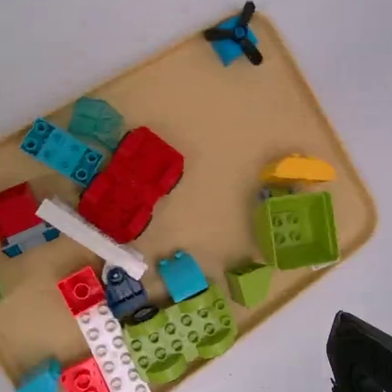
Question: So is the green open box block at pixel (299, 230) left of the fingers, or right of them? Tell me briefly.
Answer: Hmm, right.

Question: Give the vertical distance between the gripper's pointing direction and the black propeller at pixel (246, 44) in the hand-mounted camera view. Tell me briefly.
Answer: A correction of 6.2 cm up.

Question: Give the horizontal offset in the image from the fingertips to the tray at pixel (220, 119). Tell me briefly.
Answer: For the tray at pixel (220, 119): 6.5 cm right.

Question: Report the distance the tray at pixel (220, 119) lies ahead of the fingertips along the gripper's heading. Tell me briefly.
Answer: About 28.4 cm, forward only.

